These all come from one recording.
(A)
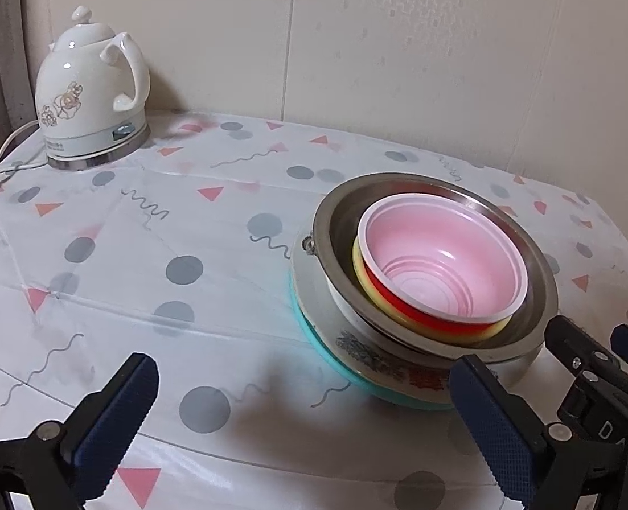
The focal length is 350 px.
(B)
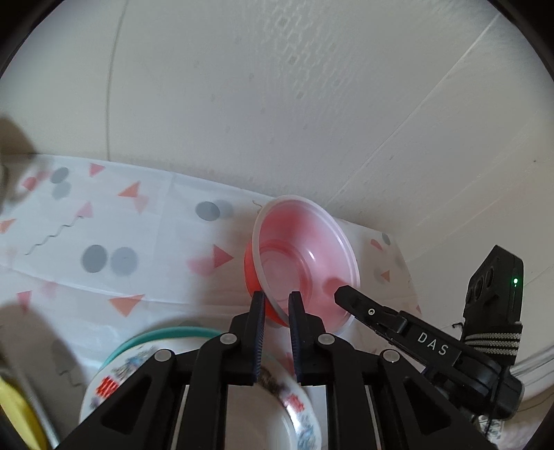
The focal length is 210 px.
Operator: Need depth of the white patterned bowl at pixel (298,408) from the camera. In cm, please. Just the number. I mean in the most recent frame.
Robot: 14.0
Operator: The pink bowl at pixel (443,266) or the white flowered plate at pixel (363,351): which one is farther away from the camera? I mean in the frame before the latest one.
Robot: pink bowl
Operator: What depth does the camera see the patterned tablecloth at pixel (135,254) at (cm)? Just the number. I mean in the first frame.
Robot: 26.7
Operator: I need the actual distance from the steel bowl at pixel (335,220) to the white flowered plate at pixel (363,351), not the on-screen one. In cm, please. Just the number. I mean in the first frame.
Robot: 8.5
